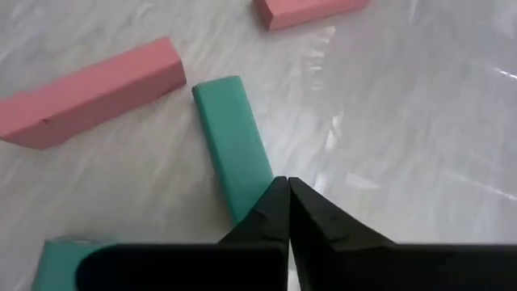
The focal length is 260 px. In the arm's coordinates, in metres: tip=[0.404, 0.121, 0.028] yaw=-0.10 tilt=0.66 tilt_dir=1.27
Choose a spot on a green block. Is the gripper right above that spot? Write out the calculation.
Green block: pixel (236, 146)
Going straight down, the gripper lands at: (270, 197)
Gap right in the picture ≈ -0.020 m
Gap up in the picture ≈ 0.019 m
Picture right, in the arm's axes = (cos(yaw), sin(yaw)) = (cos(-0.10), sin(-0.10)) = (0.995, -0.100)
Picture up, in the arm's axes = (-sin(yaw), cos(yaw)) = (0.100, 0.995)
Move = gap right × picture right + gap up × picture up = -0.020 × (0.995, -0.100) + 0.019 × (0.100, 0.995) = (-0.018, 0.021) m
Target = tip + move = (0.404, 0.121) + (-0.018, 0.021) = (0.386, 0.142) m
Distance to move = √((-0.018)² + 0.021²) = 0.028 m
Lined up (within 0.02 m)? 0.028 ≥ 0.02, so no
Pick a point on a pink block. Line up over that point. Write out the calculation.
Pink block: pixel (49, 113)
Going straight down, the gripper lands at: (270, 197)
Gap right in the picture ≈ -0.093 m
Gap up in the picture ≈ 0.029 m
Picture right, in the arm's axes = (cos(yaw), sin(yaw)) = (cos(-0.10), sin(-0.10)) = (0.995, -0.100)
Picture up, in the arm's axes = (-sin(yaw), cos(yaw)) = (0.100, 0.995)
Move = gap right × picture right + gap up × picture up = -0.093 × (0.995, -0.100) + 0.029 × (0.100, 0.995) = (-0.090, 0.038) m
Target = tip + move = (0.404, 0.121) + (-0.090, 0.038) = (0.314, 0.159) m
Distance to move = √((-0.090)² + 0.038²) = 0.098 m
Lined up before moving (within 0.02 m)? 0.098 ≥ 0.02, so no
